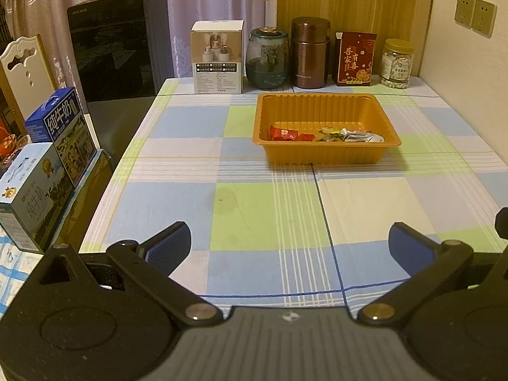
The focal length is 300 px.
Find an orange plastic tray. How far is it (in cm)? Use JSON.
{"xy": [325, 99], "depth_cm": 69.1}
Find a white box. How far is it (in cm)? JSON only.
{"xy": [217, 62], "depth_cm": 76.0}
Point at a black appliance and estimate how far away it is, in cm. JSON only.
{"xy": [121, 50], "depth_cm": 87.8}
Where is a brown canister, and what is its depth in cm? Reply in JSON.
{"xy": [310, 52], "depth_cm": 80.9}
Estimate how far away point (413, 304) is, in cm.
6.1
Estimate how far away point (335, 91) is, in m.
0.86
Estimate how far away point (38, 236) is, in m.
0.59
